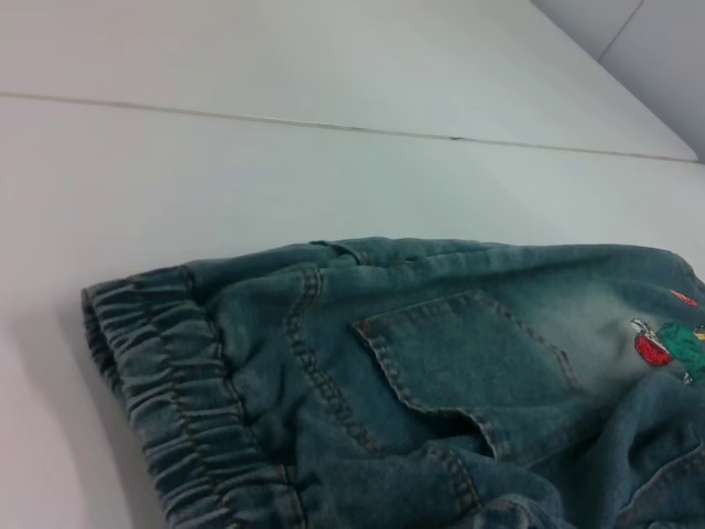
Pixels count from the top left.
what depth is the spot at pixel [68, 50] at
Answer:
About 40.0 cm.
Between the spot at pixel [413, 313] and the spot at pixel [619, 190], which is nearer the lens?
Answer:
The spot at pixel [413, 313].
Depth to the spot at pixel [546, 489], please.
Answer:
About 26.8 cm.
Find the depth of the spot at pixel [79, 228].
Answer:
About 30.7 cm.
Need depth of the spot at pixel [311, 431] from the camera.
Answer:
About 27.0 cm.
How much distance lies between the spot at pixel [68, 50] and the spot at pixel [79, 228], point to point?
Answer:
About 15.1 cm.
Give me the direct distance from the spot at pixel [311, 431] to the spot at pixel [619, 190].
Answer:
About 48.3 cm.
